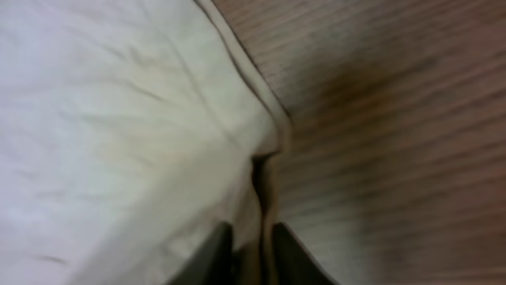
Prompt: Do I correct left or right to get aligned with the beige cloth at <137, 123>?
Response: Left

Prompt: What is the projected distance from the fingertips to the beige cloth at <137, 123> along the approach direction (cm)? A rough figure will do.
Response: Roughly 9 cm

